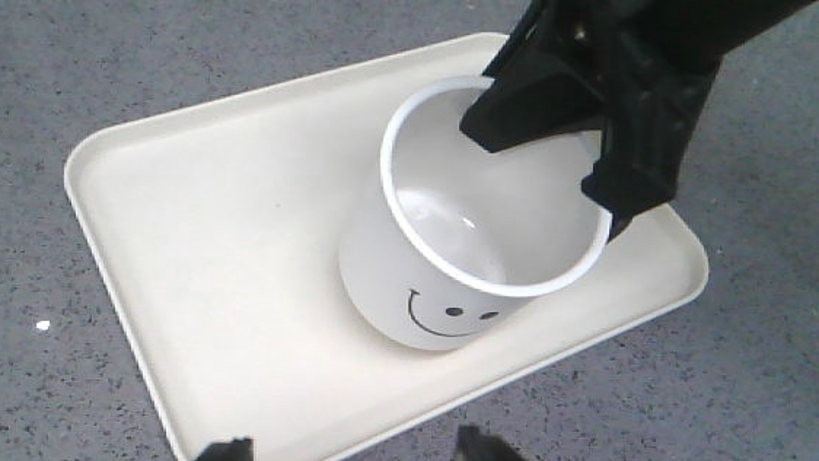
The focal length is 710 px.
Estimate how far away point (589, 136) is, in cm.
28.8
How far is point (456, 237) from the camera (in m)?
0.359
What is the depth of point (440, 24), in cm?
48.6
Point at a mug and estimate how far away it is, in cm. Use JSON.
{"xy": [464, 232], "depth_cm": 35.9}
